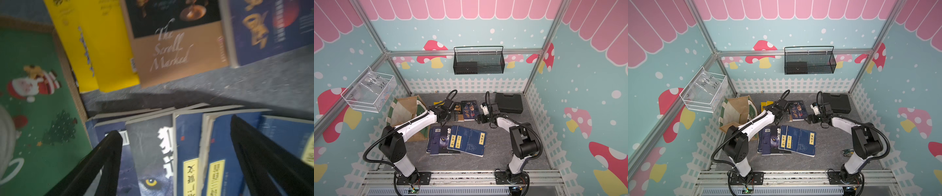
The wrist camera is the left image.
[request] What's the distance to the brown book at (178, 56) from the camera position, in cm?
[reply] 16.8 cm
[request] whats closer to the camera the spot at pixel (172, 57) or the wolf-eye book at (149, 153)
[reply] the spot at pixel (172, 57)
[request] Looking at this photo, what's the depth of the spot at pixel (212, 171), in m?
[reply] 0.202 m
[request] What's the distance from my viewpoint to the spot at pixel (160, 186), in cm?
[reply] 20.5 cm
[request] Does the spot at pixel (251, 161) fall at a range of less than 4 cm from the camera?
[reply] no
